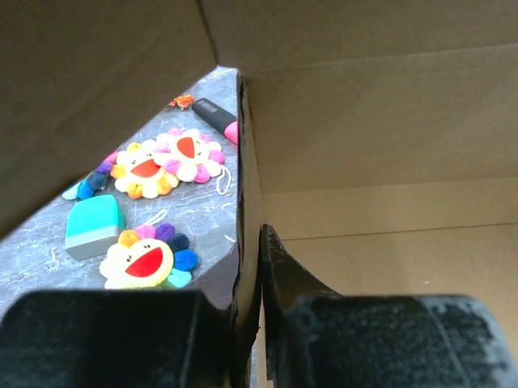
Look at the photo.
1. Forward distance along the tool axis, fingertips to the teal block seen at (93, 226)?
about 6.7 cm
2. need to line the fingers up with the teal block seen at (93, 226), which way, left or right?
left
